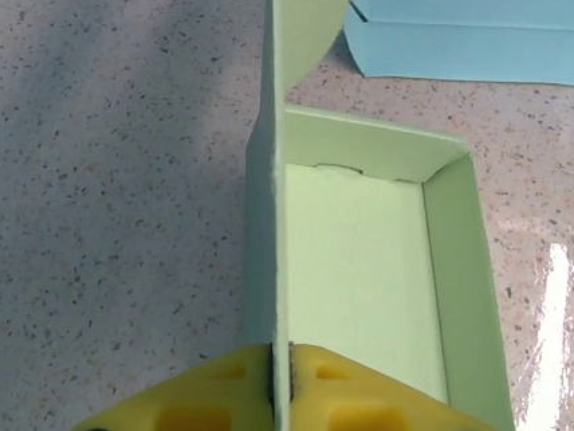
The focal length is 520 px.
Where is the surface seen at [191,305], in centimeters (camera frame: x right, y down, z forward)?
(-4.8, 4.5, 26.2)

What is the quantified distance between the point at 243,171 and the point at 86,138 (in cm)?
9.2

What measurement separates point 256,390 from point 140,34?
0.292 metres

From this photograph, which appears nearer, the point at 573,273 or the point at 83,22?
the point at 573,273

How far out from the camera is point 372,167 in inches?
10.37

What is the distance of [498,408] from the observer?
0.725 ft

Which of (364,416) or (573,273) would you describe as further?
(573,273)

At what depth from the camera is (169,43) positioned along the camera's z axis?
315 mm

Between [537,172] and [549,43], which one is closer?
[537,172]

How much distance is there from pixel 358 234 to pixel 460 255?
4.8 centimetres

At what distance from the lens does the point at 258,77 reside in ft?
1.015

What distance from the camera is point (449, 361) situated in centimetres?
24.7

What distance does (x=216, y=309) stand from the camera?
26.2cm

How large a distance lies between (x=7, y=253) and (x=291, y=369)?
23.8 centimetres

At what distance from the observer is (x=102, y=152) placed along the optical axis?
0.948 feet

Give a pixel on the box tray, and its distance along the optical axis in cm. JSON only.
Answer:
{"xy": [362, 266], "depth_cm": 25.4}

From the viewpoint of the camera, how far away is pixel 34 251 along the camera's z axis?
10.57 inches

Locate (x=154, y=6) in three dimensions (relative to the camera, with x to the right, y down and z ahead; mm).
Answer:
(-85, -134, 325)
